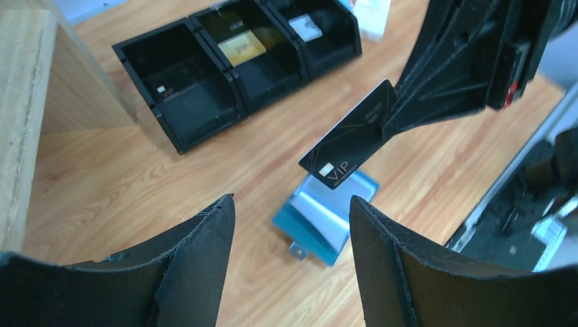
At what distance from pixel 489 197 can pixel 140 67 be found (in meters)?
0.611

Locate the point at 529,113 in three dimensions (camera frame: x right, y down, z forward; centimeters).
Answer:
(45.6, -10.3, 56.5)

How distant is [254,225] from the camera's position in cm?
42.8

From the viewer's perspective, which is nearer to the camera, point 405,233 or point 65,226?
point 405,233

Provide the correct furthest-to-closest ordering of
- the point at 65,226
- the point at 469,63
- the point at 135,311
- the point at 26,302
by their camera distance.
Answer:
the point at 65,226
the point at 469,63
the point at 135,311
the point at 26,302

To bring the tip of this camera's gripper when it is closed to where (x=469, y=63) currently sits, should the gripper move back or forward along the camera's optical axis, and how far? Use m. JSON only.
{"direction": "forward", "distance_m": 0.057}

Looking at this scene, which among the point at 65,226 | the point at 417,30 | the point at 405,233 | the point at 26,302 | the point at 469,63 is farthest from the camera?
the point at 417,30

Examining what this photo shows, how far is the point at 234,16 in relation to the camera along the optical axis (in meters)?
0.503

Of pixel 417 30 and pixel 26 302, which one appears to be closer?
pixel 26 302

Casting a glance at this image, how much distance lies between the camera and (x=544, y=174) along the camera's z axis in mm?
451

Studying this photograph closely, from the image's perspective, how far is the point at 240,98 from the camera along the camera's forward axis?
0.440 m

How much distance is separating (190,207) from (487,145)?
516mm

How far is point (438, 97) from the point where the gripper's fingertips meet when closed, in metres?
0.145

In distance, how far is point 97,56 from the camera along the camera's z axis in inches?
20.02

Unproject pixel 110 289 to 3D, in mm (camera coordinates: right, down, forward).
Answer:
(-30, 20, 48)

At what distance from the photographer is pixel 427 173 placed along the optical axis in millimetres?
491

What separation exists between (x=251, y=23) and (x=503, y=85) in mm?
453

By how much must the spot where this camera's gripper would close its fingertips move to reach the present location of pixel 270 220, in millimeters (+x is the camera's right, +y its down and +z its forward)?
(-34, 62, 284)

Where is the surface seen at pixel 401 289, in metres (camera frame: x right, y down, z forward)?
(0.028, 0.033, 0.077)

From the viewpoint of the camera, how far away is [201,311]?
0.094m

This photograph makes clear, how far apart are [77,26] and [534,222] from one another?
857 millimetres

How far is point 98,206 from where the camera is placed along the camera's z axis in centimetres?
41.2

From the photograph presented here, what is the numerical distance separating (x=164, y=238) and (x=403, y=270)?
0.070 m

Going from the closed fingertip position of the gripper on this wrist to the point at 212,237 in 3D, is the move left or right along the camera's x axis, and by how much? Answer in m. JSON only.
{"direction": "left", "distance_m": 0.028}

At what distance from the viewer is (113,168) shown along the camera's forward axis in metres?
0.435

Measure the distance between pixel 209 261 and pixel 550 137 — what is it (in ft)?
2.249
